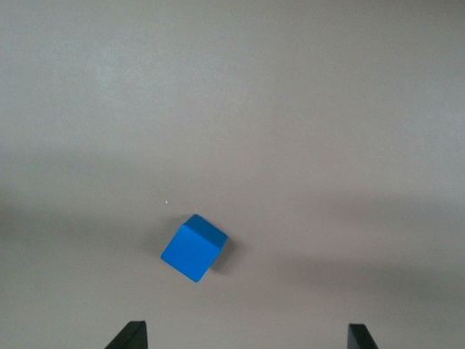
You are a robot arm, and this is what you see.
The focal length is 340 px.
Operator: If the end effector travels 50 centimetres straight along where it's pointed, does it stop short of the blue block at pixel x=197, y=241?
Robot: Nope
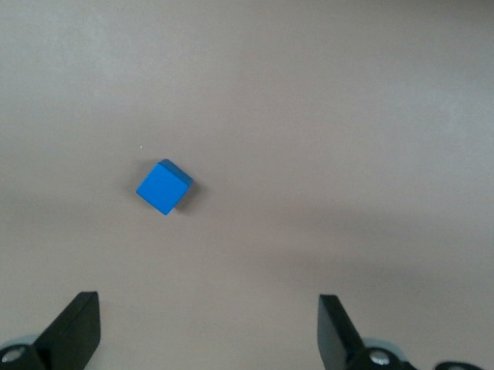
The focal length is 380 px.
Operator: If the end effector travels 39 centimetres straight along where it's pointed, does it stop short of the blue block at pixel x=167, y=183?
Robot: Nope
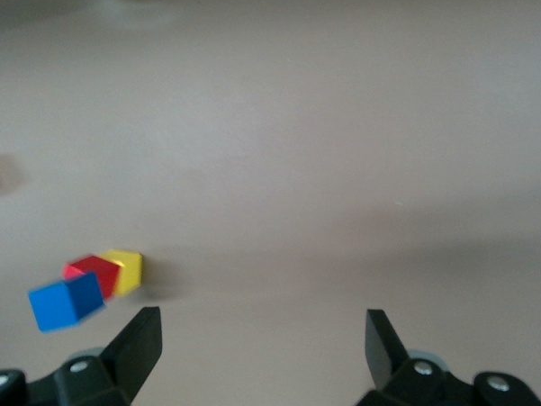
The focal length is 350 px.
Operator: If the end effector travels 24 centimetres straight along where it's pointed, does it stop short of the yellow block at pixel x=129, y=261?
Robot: Yep
